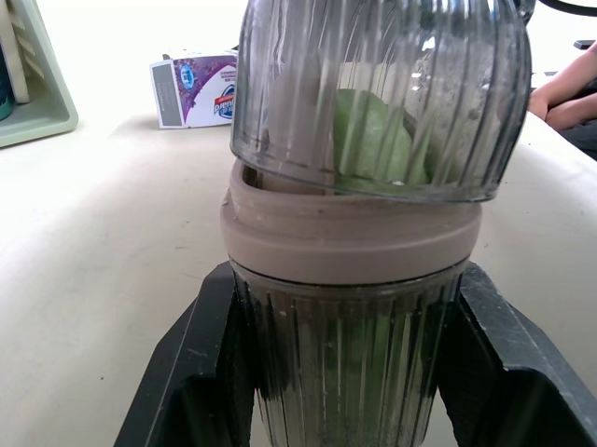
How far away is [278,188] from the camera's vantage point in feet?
0.197

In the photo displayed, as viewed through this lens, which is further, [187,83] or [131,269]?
[187,83]

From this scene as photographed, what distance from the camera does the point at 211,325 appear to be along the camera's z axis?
0.216 ft

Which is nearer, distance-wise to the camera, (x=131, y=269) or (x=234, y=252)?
(x=234, y=252)

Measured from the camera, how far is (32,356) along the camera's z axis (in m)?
0.137

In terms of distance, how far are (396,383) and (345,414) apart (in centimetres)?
1.2

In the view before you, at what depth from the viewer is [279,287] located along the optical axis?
6.1 cm

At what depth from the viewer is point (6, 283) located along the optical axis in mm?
173

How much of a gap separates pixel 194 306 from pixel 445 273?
0.046 m

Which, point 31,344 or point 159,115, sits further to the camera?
point 159,115

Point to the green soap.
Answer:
(373, 140)

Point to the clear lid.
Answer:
(382, 93)

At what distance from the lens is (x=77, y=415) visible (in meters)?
0.116

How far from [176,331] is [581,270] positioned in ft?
0.543

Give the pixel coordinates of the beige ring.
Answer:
(344, 238)

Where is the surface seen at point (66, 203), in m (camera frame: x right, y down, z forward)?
(-0.150, -0.016, 0.231)

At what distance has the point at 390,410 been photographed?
0.238 ft

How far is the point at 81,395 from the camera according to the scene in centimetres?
12.2

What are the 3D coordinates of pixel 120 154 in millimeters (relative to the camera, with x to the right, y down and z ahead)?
(-145, -59, 291)

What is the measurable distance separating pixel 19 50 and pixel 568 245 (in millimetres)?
462
